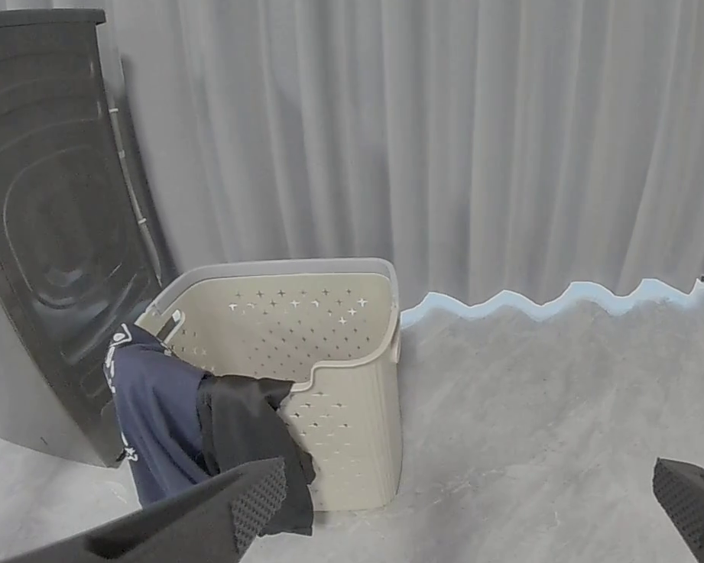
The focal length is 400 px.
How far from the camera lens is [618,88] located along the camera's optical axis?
694 millimetres

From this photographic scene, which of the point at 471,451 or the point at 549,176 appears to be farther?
the point at 549,176

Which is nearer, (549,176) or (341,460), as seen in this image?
(341,460)

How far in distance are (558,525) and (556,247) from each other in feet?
2.148

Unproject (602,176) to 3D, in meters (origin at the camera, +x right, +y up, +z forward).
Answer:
(0.597, 0.257, 0.813)

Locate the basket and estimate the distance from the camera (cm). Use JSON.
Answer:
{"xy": [298, 349], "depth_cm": 76.3}

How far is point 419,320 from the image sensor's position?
1.075 meters

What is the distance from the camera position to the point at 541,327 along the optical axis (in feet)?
3.167

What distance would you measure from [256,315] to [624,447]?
2.418 ft

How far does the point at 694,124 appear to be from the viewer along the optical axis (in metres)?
0.691

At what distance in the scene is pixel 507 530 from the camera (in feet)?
1.787

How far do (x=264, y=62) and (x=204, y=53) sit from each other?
0.139 m

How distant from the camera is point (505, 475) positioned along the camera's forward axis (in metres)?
0.633

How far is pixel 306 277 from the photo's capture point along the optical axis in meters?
0.678

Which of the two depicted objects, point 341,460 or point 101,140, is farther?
point 101,140

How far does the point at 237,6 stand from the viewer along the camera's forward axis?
2.583ft

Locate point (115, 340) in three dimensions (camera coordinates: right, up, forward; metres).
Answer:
(-0.322, -0.079, 0.519)

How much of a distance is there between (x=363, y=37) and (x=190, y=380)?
730 millimetres
